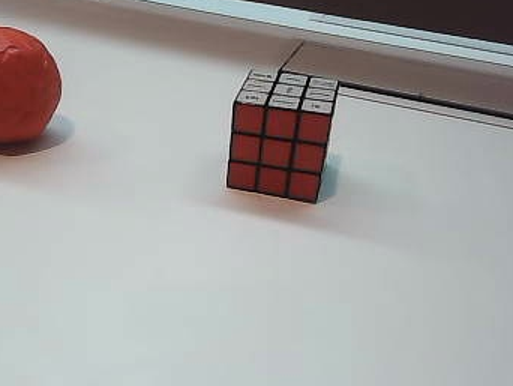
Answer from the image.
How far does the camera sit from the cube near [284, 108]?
It's 38.9 centimeters away.
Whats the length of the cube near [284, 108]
Maybe 7.9 centimeters.
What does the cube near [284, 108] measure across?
I'd estimate 5.7 centimeters.
